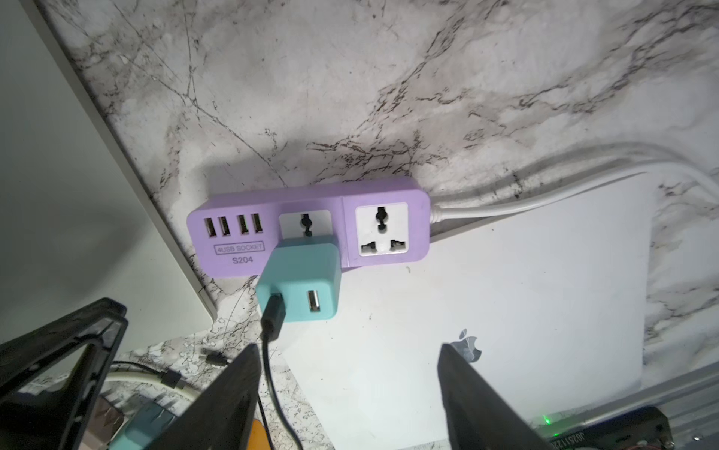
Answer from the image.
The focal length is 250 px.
- closest to fingertips? the teal laptop charger at pixel (299, 284) / the purple power strip at pixel (385, 203)
Format: JSON
- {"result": "teal laptop charger"}
